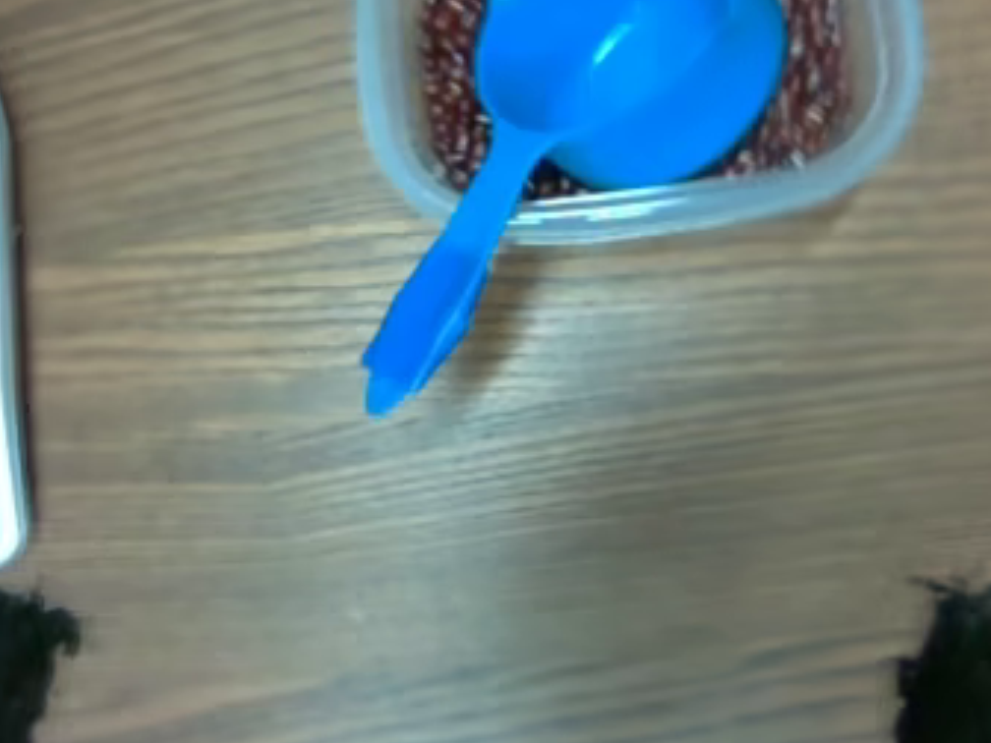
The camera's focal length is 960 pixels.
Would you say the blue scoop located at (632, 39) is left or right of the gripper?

right

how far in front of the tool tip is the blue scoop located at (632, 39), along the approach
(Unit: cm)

25.0

